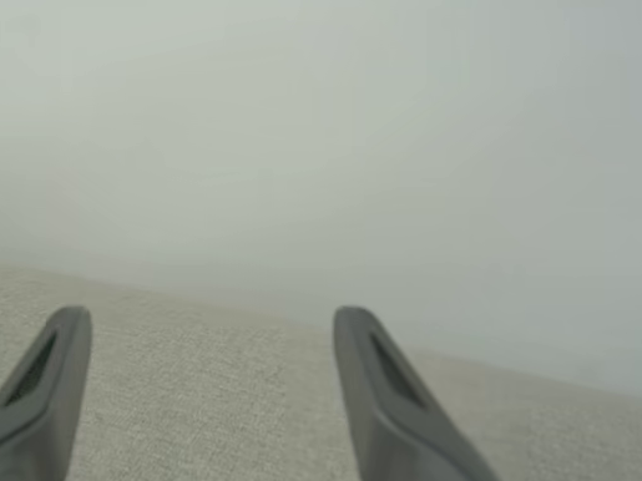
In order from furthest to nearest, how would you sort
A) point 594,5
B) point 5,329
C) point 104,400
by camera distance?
point 594,5
point 5,329
point 104,400

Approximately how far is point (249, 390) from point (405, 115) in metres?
0.266

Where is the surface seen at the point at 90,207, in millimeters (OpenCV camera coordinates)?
(-233, -35, 592)

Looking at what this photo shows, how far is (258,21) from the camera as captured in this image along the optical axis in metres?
0.488

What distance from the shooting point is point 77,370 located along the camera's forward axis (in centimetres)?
8.9

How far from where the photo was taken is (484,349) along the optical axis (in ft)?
1.792

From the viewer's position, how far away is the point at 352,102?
0.495 meters

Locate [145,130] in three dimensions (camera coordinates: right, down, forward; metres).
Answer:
(-0.160, -0.102, 0.544)

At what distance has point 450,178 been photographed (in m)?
0.500

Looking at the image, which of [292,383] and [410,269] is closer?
[292,383]

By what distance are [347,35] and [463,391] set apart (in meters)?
0.279

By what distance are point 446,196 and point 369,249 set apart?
77mm

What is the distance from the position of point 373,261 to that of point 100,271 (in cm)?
28.8

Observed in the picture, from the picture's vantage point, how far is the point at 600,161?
0.472 meters

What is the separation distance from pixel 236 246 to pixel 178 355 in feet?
0.787

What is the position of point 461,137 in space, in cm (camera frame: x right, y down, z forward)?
(10.1, -7.6, 48.6)

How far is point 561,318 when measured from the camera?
1.708ft

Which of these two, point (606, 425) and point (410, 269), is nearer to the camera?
point (606, 425)

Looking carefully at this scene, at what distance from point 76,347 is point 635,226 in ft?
1.544

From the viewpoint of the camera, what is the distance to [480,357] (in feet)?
1.799

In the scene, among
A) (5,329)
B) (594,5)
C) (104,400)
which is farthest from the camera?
(594,5)

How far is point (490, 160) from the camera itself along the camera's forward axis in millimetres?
488
